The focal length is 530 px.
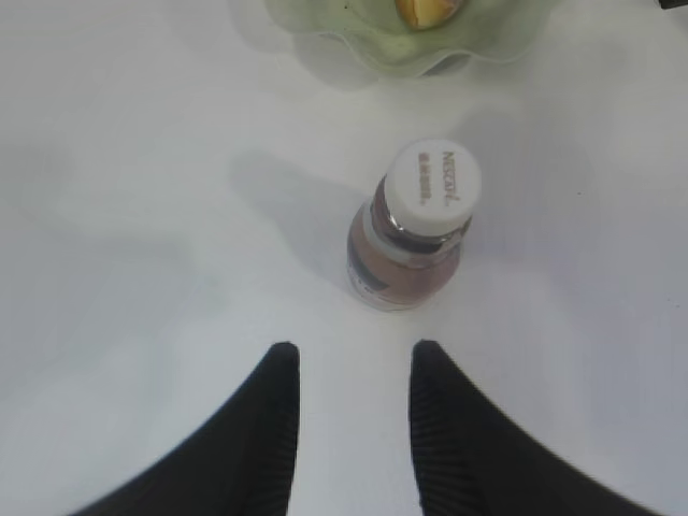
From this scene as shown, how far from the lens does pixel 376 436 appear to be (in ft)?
1.02

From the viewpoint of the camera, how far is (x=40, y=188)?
35.1 cm

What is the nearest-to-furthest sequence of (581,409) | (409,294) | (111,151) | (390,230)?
(390,230) < (409,294) < (581,409) < (111,151)

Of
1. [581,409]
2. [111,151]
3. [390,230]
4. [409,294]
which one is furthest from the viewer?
[111,151]

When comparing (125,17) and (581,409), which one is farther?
(125,17)

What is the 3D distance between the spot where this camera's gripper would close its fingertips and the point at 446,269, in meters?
0.13

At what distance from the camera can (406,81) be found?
369mm

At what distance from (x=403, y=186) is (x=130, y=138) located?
25.1cm

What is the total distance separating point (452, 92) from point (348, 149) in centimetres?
8.3

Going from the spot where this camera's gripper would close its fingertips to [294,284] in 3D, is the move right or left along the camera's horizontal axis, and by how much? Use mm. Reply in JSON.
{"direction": "left", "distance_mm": 34}

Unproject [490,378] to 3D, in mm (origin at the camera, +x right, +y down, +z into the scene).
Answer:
(88, 83, 319)

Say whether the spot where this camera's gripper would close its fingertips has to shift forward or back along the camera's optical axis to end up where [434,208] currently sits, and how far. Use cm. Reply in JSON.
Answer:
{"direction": "forward", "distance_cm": 5.3}

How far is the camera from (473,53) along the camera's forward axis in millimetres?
356

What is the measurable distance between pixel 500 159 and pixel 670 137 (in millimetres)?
114

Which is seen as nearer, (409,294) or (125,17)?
(409,294)

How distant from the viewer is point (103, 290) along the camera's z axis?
33.4cm

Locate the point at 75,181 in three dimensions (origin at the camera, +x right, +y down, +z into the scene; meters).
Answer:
(-0.177, -0.039, 0.352)

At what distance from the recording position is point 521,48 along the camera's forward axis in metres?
0.37

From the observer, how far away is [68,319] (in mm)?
330

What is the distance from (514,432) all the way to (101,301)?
1.009 ft

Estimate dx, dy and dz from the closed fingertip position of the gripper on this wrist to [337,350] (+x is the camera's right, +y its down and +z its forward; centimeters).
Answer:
(-0.7, 3.6, 20.4)

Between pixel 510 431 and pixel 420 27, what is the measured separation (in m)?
0.32

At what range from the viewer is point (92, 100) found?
366mm

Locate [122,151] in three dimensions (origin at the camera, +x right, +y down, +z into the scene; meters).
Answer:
(-0.149, -0.060, 0.357)

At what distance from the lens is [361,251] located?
9.58 inches

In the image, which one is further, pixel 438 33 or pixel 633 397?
pixel 438 33

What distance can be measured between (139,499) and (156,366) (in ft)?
0.91
